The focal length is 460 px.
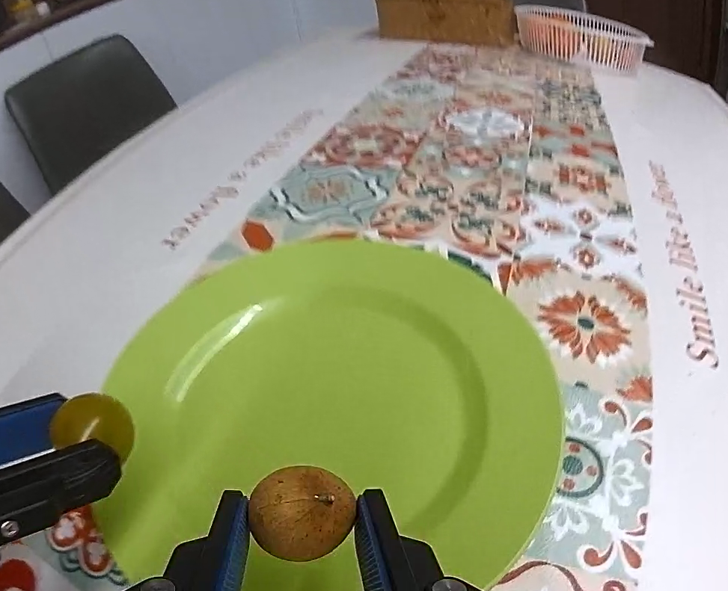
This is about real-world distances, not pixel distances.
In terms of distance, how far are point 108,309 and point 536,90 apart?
566mm

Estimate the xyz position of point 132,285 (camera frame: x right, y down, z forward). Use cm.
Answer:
(-16.5, -1.2, 30.4)

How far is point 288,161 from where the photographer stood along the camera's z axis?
419 mm

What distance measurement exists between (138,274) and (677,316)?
0.372 metres

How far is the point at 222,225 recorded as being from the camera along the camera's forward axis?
1.138 feet

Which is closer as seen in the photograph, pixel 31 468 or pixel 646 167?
pixel 31 468

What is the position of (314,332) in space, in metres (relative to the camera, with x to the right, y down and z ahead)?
(-0.026, 0.019, 0.243)

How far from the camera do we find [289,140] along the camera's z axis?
1.493ft

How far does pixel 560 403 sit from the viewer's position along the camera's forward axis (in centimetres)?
18.2

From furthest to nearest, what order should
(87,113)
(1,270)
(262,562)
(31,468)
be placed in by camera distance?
(87,113) > (1,270) > (262,562) > (31,468)

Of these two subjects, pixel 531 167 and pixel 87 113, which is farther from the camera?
pixel 87 113

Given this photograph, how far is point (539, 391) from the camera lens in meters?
0.190

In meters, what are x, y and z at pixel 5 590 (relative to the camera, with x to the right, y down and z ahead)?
(-0.175, 0.139, 0.140)

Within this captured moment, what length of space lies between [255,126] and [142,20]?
0.894 m

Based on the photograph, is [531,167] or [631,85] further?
[631,85]

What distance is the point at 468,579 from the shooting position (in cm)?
13.4

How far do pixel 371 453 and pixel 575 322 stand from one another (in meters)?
0.141

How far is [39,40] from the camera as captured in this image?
0.746m

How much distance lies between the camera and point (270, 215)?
347 mm

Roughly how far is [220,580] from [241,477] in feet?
0.386

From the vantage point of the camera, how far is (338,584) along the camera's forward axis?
0.464 ft

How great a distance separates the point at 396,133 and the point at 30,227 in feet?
1.327

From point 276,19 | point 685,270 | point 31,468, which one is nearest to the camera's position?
point 31,468
